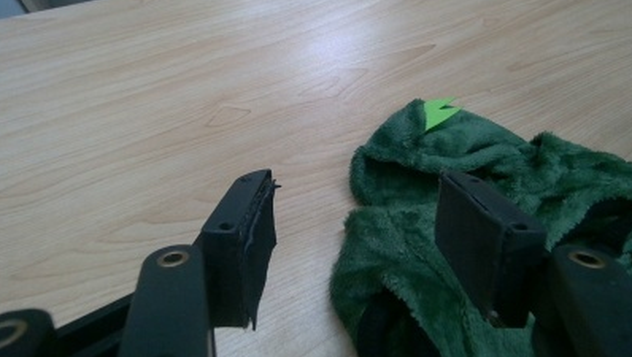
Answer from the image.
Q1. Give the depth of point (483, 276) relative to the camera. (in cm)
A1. Approximately 7.8 centimetres.

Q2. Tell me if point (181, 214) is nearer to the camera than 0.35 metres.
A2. yes

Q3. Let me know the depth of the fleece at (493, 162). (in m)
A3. 0.200 metres, roughly.

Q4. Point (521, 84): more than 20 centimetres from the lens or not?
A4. yes

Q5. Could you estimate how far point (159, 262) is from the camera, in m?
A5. That's 0.067 metres.

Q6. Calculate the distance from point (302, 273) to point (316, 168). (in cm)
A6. Best guess: 6.7 centimetres.

